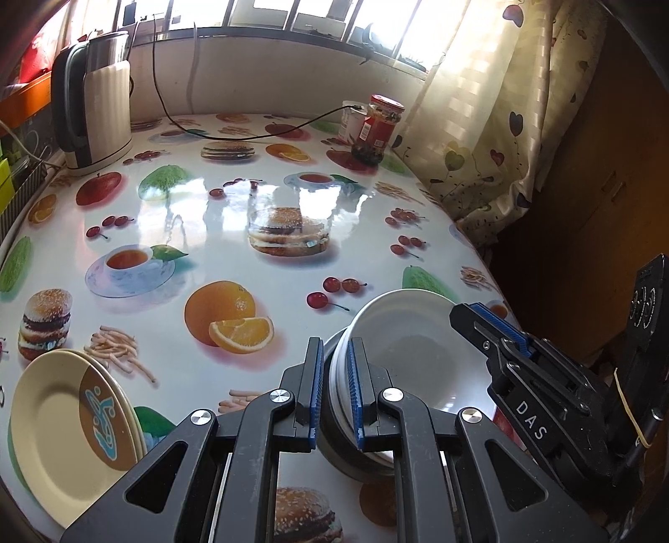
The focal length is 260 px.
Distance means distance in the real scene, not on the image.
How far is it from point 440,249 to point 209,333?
1.054 feet

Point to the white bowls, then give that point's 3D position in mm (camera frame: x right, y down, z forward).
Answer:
(411, 355), at (53, 51, 161)

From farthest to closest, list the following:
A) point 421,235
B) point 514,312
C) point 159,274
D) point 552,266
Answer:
1. point 514,312
2. point 552,266
3. point 421,235
4. point 159,274

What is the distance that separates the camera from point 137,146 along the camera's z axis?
0.321 metres

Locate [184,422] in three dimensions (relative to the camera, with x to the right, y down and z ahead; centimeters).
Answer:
(-4.5, 4.4, 6.0)

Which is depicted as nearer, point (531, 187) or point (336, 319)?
point (336, 319)

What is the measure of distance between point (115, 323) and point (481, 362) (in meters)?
0.295

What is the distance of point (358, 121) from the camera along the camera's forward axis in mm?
449

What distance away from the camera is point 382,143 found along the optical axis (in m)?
0.430

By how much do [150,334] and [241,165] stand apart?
0.283m

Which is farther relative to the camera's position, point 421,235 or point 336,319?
point 421,235

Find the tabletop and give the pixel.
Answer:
(167, 234)

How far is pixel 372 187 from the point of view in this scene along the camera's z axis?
411mm

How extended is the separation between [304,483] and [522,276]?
3.294 feet

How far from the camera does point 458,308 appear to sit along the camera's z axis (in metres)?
0.156

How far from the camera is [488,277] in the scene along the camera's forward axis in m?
0.355

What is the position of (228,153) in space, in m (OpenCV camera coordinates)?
(-0.171, -0.208, 0.362)

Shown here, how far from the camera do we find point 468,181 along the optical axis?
55.3cm

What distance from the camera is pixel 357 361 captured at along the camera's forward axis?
100 millimetres
